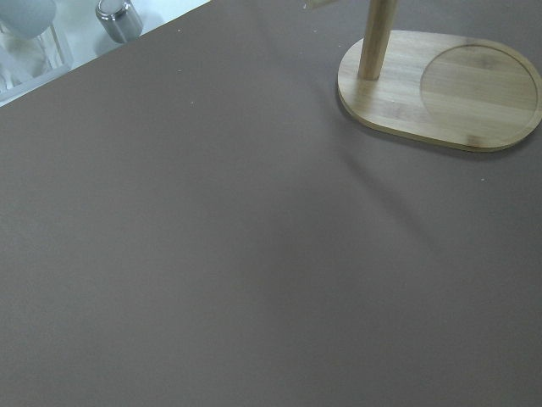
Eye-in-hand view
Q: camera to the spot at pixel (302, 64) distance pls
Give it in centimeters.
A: 46.5 cm.
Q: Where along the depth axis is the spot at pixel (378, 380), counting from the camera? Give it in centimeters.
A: It's about 34.7 cm away.
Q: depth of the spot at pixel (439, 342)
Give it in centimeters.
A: I'd say 35.2 cm.
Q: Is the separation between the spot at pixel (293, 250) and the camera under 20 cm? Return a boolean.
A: false
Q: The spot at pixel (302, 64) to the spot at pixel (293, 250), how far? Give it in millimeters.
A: Just about 223 mm.
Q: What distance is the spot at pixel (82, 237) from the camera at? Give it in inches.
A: About 16.5 in from the camera.
